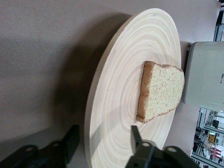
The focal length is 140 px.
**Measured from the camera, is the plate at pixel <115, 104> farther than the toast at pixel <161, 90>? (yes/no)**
no

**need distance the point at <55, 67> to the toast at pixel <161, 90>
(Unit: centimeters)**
It's about 21.2 cm.

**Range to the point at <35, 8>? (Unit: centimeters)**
About 11.7 cm from the camera.

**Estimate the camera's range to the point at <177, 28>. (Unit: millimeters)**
That's 395 mm.

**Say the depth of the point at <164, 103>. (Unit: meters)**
I'd say 0.299 m.

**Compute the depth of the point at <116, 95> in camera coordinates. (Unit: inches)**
Close to 7.6 in.

